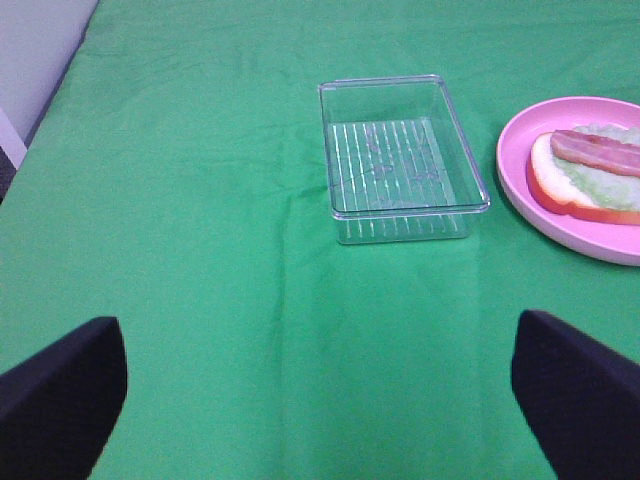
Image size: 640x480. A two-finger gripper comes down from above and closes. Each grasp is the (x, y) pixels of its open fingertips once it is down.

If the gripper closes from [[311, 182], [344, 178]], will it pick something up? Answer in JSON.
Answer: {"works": true}

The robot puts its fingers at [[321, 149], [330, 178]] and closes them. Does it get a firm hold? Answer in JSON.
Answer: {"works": false, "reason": "too_narrow"}

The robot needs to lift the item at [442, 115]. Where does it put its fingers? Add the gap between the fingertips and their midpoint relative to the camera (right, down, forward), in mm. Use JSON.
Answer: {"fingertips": [[423, 146], [471, 131]], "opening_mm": 56, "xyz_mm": [134, -82, 510]}

